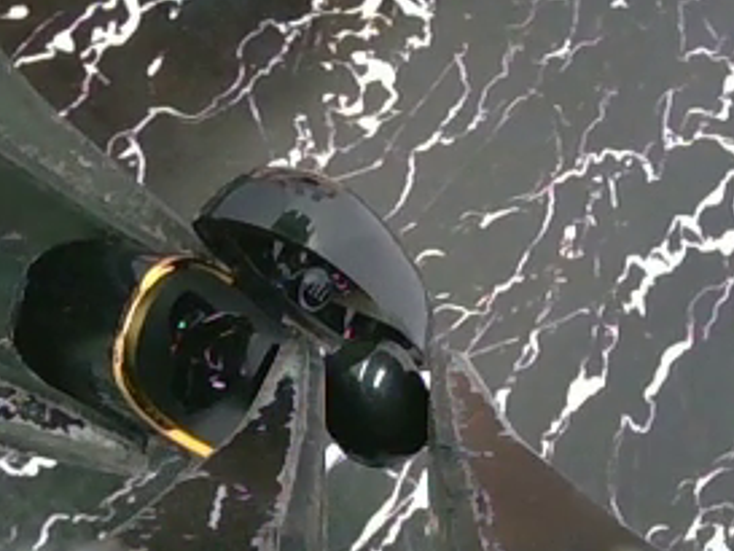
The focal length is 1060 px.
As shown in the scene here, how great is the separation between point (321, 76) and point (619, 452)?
0.804 feet

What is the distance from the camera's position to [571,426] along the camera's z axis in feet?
1.741

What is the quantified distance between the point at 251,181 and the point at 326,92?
36.6 centimetres

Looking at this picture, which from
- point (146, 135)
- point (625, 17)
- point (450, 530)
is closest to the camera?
point (450, 530)

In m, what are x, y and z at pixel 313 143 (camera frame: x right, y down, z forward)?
(-0.025, -0.061, 0.485)

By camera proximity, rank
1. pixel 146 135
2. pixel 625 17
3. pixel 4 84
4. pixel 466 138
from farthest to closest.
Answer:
pixel 625 17 > pixel 466 138 > pixel 146 135 > pixel 4 84

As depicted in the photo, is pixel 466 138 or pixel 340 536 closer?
pixel 340 536

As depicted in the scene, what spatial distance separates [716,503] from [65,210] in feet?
1.665

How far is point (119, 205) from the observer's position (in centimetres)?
14.5

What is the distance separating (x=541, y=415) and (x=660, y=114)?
0.703 feet

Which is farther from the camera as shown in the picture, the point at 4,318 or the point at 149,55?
the point at 149,55

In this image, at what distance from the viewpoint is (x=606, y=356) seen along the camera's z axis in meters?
0.555

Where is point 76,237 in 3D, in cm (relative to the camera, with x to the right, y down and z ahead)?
(-4.2, -0.5, 15.2)

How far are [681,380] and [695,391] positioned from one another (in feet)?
0.040

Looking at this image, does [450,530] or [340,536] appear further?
[340,536]

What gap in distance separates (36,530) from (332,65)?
0.247 metres

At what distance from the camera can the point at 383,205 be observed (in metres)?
0.500

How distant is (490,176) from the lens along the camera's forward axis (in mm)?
540

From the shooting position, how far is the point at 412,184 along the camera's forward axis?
51.1 cm

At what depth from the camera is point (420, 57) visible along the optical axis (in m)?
0.532

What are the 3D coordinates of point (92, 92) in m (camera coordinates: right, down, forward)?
(-0.112, -0.075, 0.432)

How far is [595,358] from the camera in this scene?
551 millimetres

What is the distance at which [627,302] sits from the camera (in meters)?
0.573
